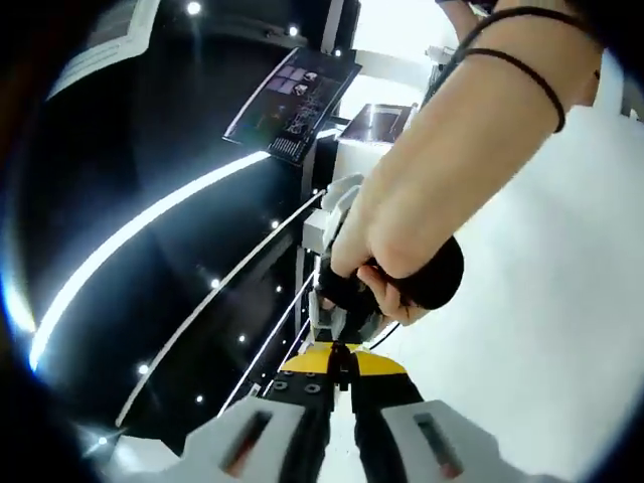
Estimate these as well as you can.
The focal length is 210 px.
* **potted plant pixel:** Not visible.
* **the dark screen near (x=292, y=101) z distance from camera (m):** 0.67
